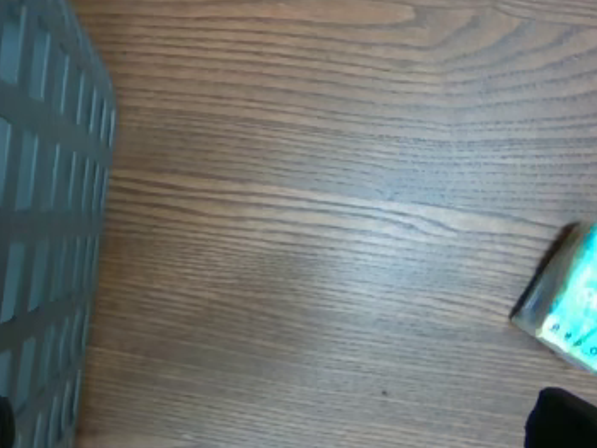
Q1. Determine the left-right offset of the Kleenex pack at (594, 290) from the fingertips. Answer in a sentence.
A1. The side-to-side move that centers the gripper on the Kleenex pack at (594, 290) is 184 mm to the right.

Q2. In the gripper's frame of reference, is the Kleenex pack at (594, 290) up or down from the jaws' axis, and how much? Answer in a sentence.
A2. The up/down move of the end effector in its own frame that lines it up with the Kleenex pack at (594, 290) is 100 mm down.

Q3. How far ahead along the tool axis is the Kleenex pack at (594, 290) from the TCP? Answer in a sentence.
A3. Projected onto the approach axis, the distance from the fingertips to the Kleenex pack at (594, 290) comes to 186 mm.

